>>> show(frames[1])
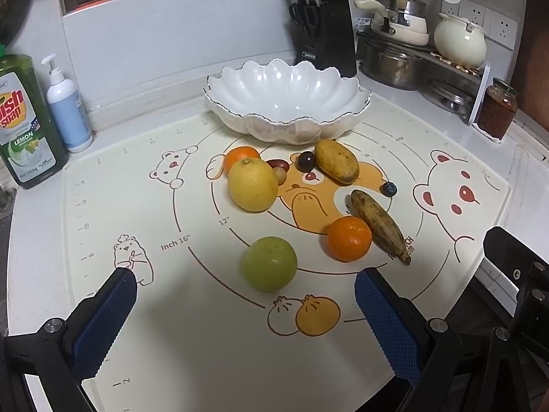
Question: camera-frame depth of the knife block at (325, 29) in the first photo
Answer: About 19.3 inches

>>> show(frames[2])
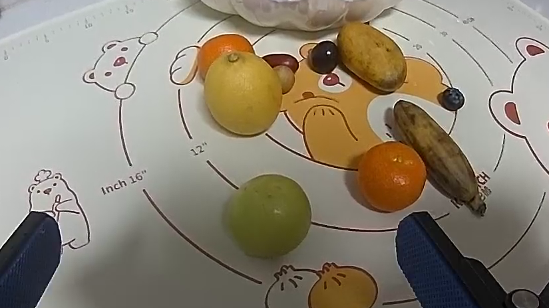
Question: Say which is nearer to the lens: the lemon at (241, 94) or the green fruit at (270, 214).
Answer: The green fruit

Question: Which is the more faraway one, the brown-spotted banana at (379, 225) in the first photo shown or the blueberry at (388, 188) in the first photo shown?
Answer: The blueberry

